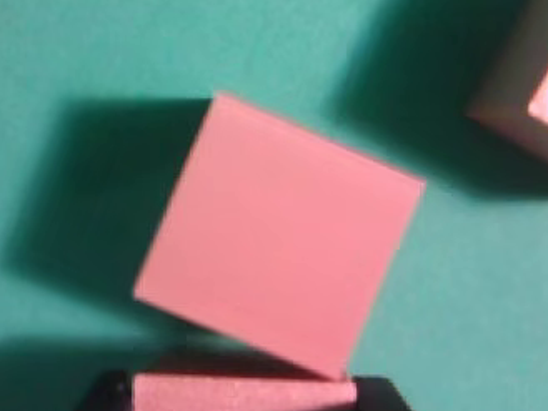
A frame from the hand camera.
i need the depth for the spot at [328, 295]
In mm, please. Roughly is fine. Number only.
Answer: 110
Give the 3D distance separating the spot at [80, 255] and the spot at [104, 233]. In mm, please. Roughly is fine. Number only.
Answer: 5
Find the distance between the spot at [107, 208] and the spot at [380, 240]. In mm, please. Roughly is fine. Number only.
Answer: 51
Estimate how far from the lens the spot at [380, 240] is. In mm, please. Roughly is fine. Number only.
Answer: 109
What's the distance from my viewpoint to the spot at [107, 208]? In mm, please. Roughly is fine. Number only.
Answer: 138
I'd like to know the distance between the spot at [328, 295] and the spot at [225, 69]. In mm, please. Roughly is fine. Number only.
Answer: 47
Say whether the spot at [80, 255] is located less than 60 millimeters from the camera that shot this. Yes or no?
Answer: No
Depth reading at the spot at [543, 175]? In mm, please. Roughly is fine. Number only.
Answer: 142
